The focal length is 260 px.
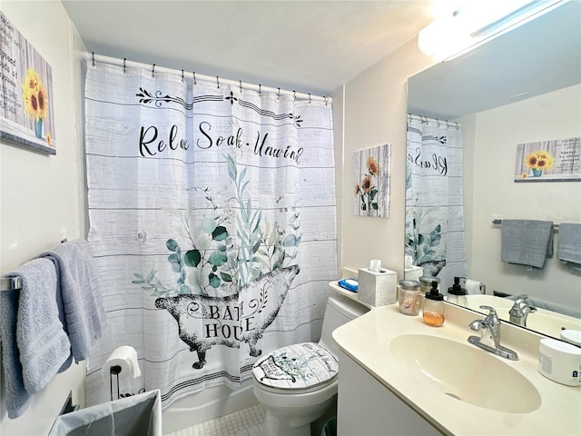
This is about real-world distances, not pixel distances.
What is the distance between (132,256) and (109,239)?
15 cm

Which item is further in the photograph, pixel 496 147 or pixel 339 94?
pixel 339 94

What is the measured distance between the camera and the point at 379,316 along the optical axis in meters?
1.17

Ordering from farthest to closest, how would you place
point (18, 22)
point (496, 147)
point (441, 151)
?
point (441, 151)
point (496, 147)
point (18, 22)

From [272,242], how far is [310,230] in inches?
11.8

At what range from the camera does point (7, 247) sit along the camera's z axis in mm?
698

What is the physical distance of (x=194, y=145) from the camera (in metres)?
1.53

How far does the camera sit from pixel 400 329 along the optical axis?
1060 mm

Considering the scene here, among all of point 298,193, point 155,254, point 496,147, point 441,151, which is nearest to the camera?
point 496,147

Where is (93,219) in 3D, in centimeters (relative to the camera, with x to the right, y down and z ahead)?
(-104, 1, 136)

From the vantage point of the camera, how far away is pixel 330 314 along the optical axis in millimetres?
1587

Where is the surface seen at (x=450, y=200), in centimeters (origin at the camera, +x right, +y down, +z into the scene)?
(74, -8, 119)

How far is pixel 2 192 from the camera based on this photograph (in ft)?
2.23

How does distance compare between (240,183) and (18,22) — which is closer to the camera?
(18,22)

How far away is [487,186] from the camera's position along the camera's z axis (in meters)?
1.03

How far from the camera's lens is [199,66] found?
5.05ft

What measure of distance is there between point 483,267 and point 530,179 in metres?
0.38

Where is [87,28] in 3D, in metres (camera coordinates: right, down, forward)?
(-0.95, -0.89, 1.21)

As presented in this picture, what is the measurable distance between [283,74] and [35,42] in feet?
3.82

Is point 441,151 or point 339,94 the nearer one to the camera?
point 441,151

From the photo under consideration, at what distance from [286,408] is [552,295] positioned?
1.15m

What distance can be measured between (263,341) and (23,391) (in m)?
1.30

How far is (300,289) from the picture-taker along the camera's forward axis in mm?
1834
